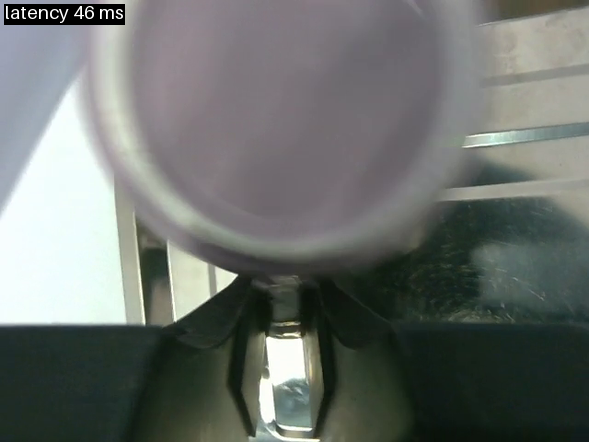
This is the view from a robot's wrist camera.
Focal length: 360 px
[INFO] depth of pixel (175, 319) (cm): 18
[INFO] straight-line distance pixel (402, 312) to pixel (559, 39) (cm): 13
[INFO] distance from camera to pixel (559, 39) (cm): 14
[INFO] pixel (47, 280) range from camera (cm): 20
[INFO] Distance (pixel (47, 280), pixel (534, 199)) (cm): 24
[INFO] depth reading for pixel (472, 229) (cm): 15
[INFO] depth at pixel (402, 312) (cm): 16
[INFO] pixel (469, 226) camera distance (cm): 15
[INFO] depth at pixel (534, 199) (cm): 14
